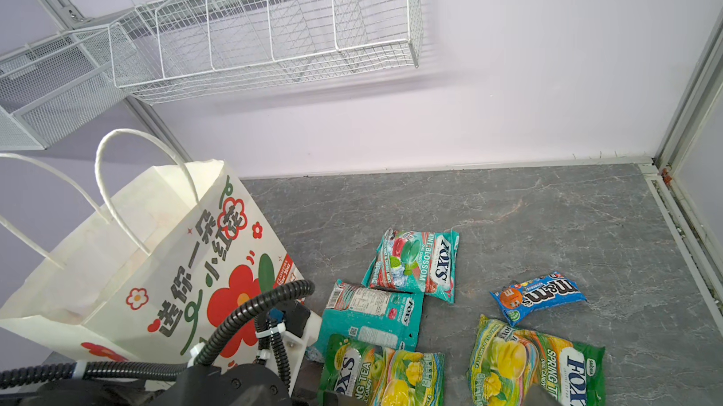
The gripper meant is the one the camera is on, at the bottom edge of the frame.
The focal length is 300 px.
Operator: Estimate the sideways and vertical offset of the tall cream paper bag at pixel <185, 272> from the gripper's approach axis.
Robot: Move 21.4 cm to the left and 8.5 cm down.
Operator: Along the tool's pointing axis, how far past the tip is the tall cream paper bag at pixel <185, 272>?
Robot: 19.8 cm forward.
